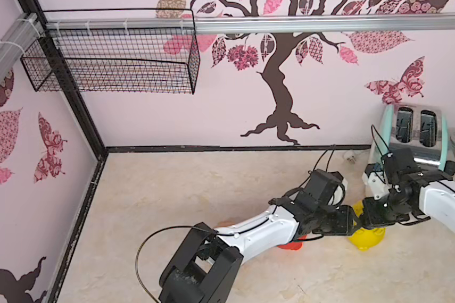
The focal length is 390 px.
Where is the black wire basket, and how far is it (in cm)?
(52, 60), 99.2 cm
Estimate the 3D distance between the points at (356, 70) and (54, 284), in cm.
98.8
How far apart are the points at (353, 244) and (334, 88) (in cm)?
46.1
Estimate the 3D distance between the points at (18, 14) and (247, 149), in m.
0.676
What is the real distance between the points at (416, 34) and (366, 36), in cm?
13.0
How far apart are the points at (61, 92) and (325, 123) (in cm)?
77.3
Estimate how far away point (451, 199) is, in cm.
62.7
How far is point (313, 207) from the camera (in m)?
0.778
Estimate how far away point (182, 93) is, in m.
0.895
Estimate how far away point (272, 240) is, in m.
0.678
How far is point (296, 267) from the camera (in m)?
0.977
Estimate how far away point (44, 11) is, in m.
0.913
